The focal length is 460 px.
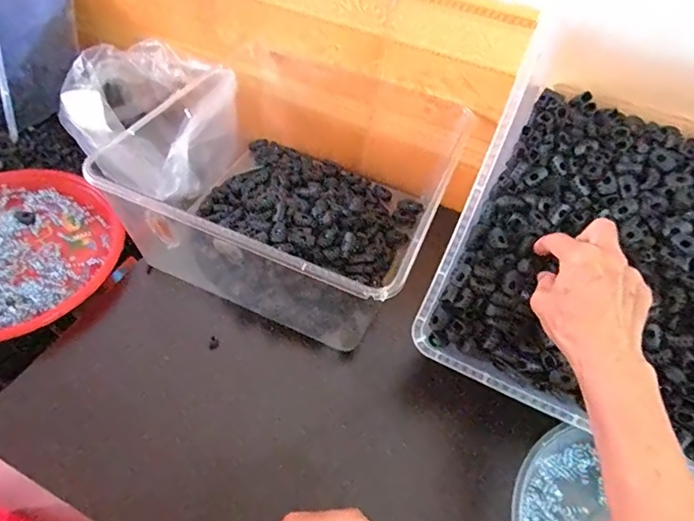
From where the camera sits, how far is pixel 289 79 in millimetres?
606

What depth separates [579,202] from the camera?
451 millimetres

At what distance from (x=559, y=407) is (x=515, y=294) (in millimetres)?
99

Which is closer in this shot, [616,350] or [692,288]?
[616,350]

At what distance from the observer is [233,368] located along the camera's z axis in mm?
486

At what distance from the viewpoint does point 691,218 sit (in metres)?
0.420

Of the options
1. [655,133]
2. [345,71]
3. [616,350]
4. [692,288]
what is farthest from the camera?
[345,71]

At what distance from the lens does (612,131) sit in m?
0.457

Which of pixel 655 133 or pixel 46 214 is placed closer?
pixel 655 133

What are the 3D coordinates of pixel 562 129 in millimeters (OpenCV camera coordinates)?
(205, -125, 455)

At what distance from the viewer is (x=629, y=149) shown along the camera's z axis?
45.4 centimetres

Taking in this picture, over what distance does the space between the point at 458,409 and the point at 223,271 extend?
0.291m

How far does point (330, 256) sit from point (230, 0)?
0.363 meters

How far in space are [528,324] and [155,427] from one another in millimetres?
368

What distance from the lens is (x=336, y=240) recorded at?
1.639 ft

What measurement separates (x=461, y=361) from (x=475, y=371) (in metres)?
0.015

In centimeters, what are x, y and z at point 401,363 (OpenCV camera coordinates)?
(5.8, 11.1, 50.3)

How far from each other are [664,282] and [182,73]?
2.000 ft

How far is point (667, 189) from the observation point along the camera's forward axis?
0.435 metres

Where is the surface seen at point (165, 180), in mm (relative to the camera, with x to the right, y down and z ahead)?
(-208, -92, 519)

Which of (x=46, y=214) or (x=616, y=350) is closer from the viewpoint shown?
(x=616, y=350)

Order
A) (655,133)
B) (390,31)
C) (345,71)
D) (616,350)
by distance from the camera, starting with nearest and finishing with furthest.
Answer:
(616,350) → (655,133) → (390,31) → (345,71)

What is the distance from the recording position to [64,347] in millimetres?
447
